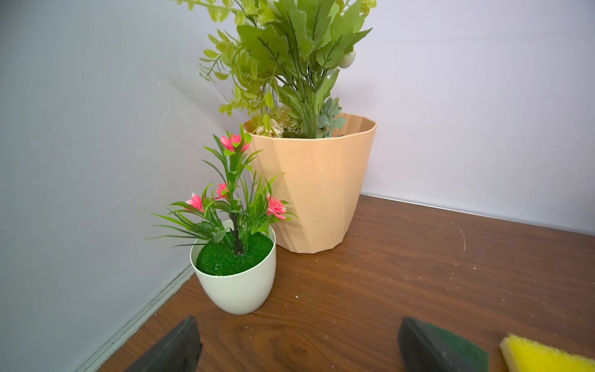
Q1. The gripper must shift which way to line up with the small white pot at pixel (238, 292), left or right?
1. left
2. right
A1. 1

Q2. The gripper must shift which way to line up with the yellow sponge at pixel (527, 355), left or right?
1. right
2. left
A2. 1

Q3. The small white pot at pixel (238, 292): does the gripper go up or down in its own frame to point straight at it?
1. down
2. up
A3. 1

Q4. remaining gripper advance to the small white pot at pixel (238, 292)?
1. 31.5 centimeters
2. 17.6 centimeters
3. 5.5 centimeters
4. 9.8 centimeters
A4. 4

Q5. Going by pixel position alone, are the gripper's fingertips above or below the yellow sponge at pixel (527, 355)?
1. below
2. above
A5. 2

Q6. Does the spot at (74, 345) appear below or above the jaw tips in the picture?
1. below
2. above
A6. 1

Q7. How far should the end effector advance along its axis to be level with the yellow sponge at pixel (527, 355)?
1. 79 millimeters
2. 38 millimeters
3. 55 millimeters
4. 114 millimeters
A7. 3

